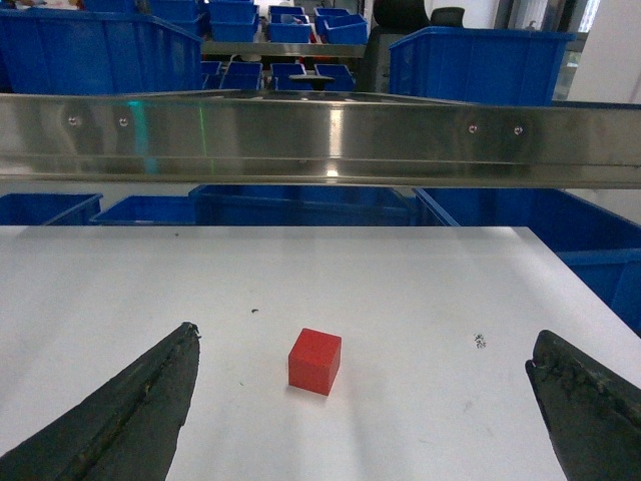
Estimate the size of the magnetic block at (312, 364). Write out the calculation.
Actual size ~ 4.7 cm
Edges: (305, 389), (322, 332)
Size in pixels = sqrt((322 - 305)**2 + (389 - 332)**2) = 59 px
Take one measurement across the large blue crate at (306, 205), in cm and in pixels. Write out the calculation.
Actual size ~ 44.5 cm
Edges: (195, 205), (410, 205)
Size in pixels = 410 - 195 = 215 px
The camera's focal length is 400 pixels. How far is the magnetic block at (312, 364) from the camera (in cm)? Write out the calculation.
Depth = focal length * actual size / size in pixels = 400 * 4.7 / 59 = 31.9 cm
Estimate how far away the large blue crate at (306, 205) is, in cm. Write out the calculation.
Depth = focal length * actual size / size in pixels = 400 * 44.5 / 215 = 82.8 cm
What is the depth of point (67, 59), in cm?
84.5
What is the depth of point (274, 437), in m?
0.288
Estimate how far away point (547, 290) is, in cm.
46.0
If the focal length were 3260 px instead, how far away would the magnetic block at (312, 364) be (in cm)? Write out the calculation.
Depth = focal length * actual size / size in pixels = 3260 * 4.7 / 59 = 259.7 cm
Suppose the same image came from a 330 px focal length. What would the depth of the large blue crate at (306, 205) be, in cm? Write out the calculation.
Depth = focal length * actual size / size in pixels = 330 * 44.5 / 215 = 68.3 cm
